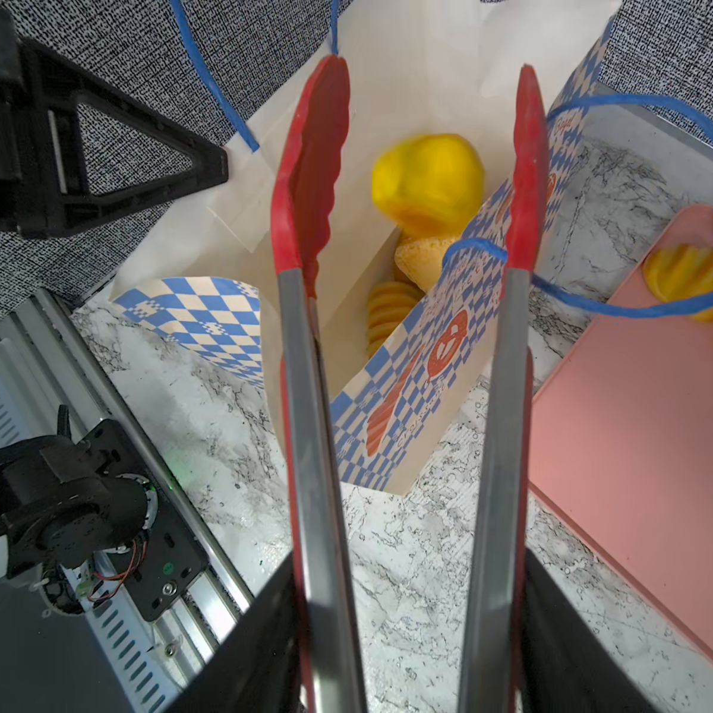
The tray at column 691, row 482, as compared with the fake bread at column 426, row 258, is found further to the right in the image.
The vertical direction in the picture that takes the tray at column 691, row 482 to the fake bread at column 426, row 258 is up.
